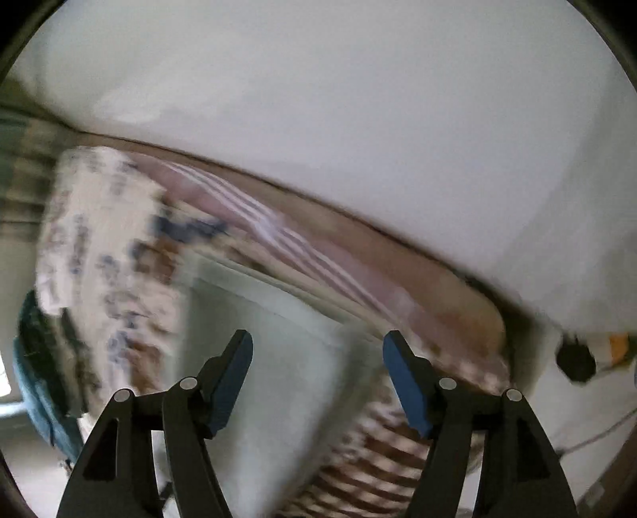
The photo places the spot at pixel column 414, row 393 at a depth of 7 cm.
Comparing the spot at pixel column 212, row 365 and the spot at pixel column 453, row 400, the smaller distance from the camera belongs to the spot at pixel column 453, row 400.
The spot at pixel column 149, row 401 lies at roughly 6 cm from the camera.
